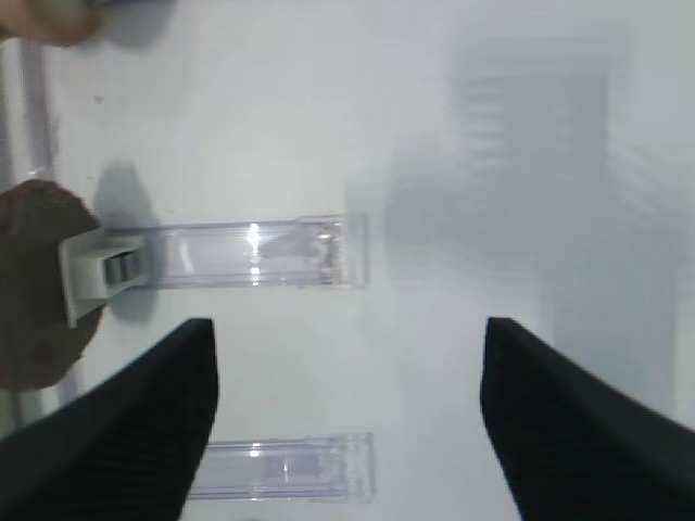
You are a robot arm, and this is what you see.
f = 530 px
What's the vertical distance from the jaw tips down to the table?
159mm
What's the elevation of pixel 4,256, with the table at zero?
82mm
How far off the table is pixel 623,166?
0mm
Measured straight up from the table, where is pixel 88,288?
46mm
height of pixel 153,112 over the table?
0mm
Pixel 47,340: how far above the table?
63mm
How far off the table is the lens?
274mm
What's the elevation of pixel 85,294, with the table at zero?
47mm
